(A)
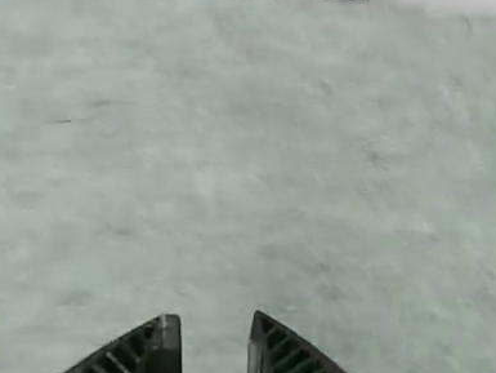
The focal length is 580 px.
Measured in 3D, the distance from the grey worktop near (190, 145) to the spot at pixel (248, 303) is 2.9 in.
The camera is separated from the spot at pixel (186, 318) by 9.1 in.
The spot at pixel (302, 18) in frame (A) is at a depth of 11.9 in.
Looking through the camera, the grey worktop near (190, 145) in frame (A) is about 10.2 in away.
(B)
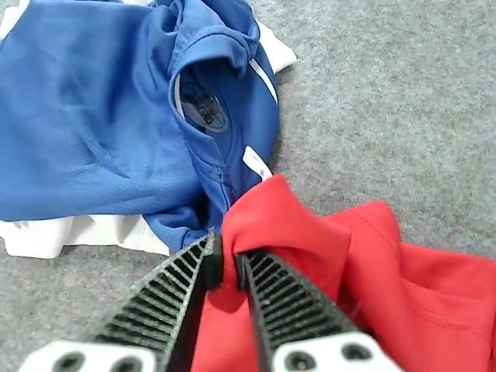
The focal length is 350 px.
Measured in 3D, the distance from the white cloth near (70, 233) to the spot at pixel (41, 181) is 1.7 in.
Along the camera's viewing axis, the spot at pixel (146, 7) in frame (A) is 11.0 in out.
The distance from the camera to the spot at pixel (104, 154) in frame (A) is 9.7 in.
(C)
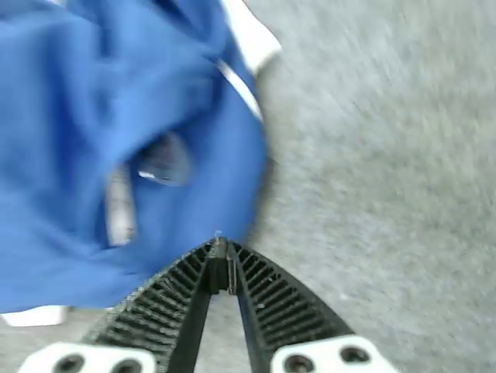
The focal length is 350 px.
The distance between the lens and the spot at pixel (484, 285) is 8.1 in.
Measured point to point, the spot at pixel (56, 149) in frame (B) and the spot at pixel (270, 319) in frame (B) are 6.2 in apart.
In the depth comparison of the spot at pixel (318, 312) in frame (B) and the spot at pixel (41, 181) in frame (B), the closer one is the spot at pixel (318, 312) in frame (B).
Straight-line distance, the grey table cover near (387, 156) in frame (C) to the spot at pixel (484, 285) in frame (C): 3.7 in.
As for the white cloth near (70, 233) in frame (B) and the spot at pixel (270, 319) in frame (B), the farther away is the white cloth near (70, 233) in frame (B).
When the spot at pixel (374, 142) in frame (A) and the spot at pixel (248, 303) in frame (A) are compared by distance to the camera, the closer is the spot at pixel (248, 303) in frame (A).
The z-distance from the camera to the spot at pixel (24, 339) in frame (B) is 8.2 in.
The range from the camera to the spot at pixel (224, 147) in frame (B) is 8.1 in.
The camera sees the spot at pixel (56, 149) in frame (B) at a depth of 7.5 in.
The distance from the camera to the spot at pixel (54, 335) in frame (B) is 8.2 in.
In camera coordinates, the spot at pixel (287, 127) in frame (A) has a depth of 10.9 in.
